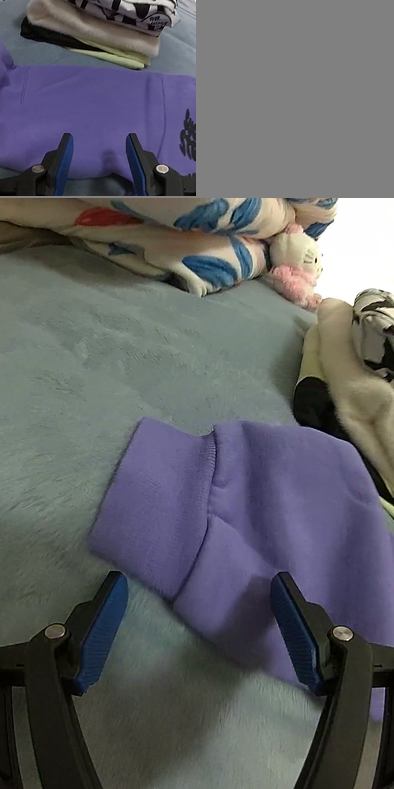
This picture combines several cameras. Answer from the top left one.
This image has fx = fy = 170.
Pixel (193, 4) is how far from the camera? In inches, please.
Somewhere near 30.8 in.
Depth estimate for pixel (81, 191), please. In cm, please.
The camera is 15.3 cm from pixel (81, 191).
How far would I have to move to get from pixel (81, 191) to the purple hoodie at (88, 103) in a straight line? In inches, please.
About 4.7 in apart.
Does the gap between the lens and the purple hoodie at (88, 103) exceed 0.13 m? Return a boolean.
true
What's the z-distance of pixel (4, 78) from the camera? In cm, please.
Roughly 19.1 cm.
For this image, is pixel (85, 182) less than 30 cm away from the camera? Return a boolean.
true
